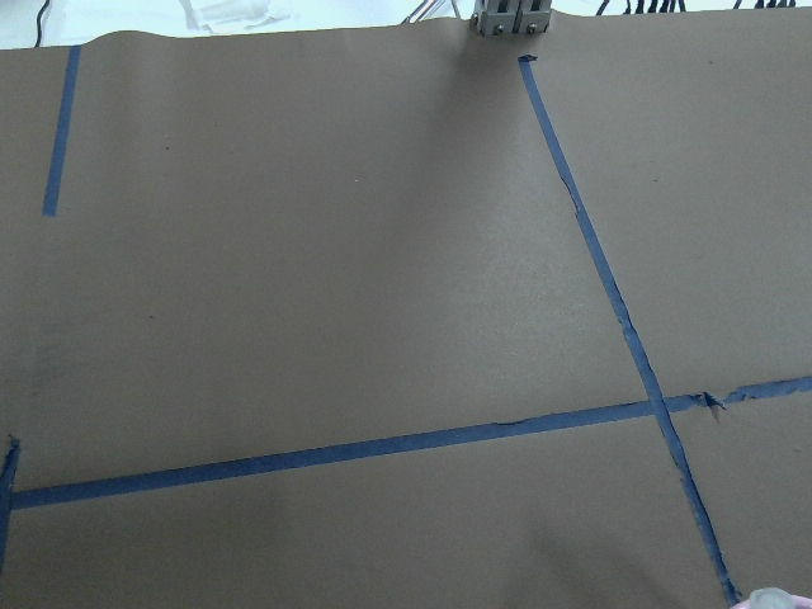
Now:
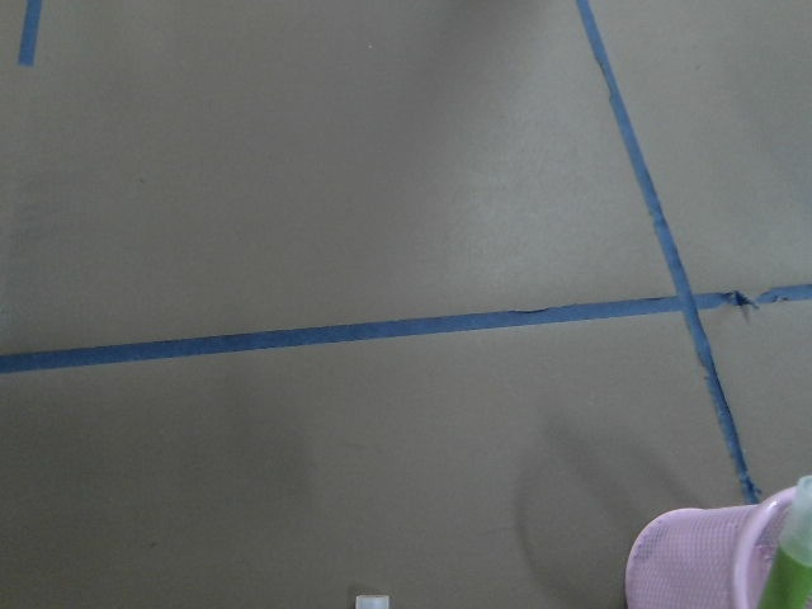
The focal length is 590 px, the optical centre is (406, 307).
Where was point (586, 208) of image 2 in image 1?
[559, 320]
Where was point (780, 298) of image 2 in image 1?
[748, 397]
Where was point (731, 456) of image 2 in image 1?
[711, 557]
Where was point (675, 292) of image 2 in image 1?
[647, 396]
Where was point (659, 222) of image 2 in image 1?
[627, 329]
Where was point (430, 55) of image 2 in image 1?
[410, 185]
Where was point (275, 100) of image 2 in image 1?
[271, 236]
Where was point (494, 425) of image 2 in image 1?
[480, 538]
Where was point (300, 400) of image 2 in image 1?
[296, 521]
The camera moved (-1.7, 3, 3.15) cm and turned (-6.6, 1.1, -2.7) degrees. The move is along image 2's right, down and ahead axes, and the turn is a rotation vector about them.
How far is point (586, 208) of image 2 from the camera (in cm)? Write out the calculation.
Match in image 1: (559, 320)
Lens distortion: small
With the camera's turn undone = (559, 320) rotated by (6.6, -1.1, 2.7) degrees = (548, 259)
Disparity in y = 259 − 208 = 51 px
Pixels from centre = 259 − 307 = -48 px
Depth = (focal length × move down − pixels from centre × move ahead) ÷ disparity = (590 × 3 − (-48) × 3.15) ÷ 51 = (1770 − (-151.2)) ÷ 51 = 1921.2 ÷ 51 = 37.7 cm
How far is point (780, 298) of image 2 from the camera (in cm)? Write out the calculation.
Match in image 1: (748, 397)
Lens distortion: small
With the camera's turn undone = (748, 397) rotated by (6.6, -1.1, 2.7) degrees = (726, 343)
Disparity in x = 726 − 780 = -54 px
Pixels from centre = 726 − 406 = 320 px
Depth = (focal length × move right − pixels from centre × move ahead) ÷ disparity = (590 × (-1.7) − 320 × 3.15) ÷ (-54) = (-1003 − 1008) ÷ (-54) = -2011 ÷ (-54) = 37.2 cm
